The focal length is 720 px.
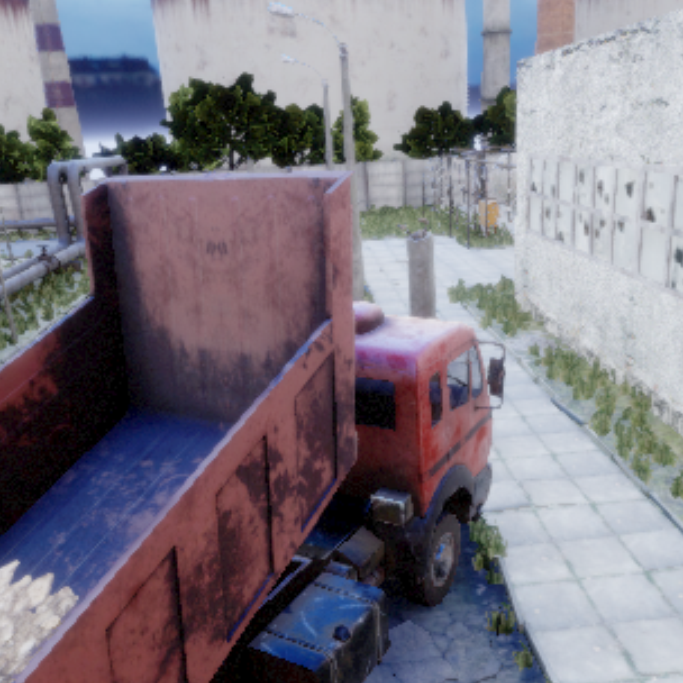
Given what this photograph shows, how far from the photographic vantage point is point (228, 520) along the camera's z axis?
536cm

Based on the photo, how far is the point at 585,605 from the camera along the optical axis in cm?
941

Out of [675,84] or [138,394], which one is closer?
[138,394]

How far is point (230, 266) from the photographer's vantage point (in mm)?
7193

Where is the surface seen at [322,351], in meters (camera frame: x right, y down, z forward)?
(-0.15, 0.10, 6.19)

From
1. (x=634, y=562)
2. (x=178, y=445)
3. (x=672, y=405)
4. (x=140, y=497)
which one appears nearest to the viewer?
(x=140, y=497)

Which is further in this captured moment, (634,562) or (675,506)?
(675,506)

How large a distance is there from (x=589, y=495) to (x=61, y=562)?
29.3 ft

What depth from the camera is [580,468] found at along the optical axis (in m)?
13.2

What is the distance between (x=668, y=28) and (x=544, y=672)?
12113 millimetres

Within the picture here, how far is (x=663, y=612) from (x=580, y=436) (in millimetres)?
5667

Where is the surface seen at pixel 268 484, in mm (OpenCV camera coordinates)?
(-575, 1154, 5715)

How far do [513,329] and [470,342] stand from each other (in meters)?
12.7

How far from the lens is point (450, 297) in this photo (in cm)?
2633

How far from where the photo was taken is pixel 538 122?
21.9 metres

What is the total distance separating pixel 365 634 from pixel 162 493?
2532mm

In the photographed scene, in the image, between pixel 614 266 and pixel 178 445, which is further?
pixel 614 266

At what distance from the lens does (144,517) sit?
682 cm

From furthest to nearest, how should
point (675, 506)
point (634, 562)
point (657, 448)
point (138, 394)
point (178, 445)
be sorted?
point (657, 448)
point (675, 506)
point (634, 562)
point (138, 394)
point (178, 445)

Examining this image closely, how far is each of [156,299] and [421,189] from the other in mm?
50772

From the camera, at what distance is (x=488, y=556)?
34.2 feet

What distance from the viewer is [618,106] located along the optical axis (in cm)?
1630

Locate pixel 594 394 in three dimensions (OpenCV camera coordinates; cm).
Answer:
(601, 129, 1678)
